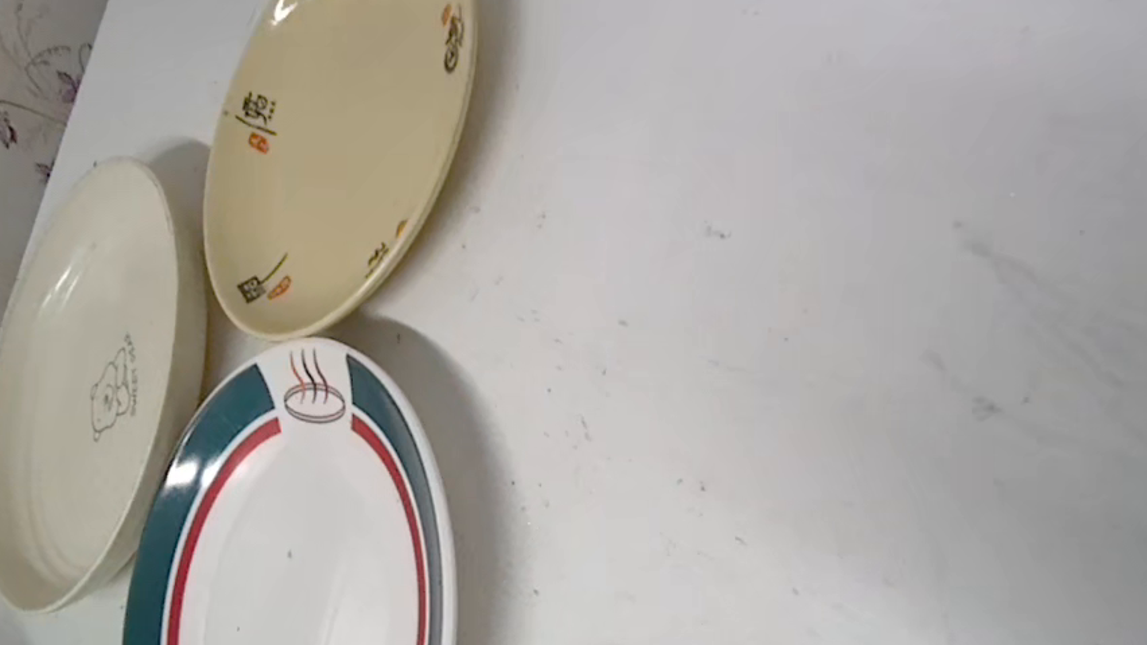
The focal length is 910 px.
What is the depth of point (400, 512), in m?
0.276
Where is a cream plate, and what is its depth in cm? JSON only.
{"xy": [104, 330], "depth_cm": 44.7}
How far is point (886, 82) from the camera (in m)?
0.202
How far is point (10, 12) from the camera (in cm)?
57.3
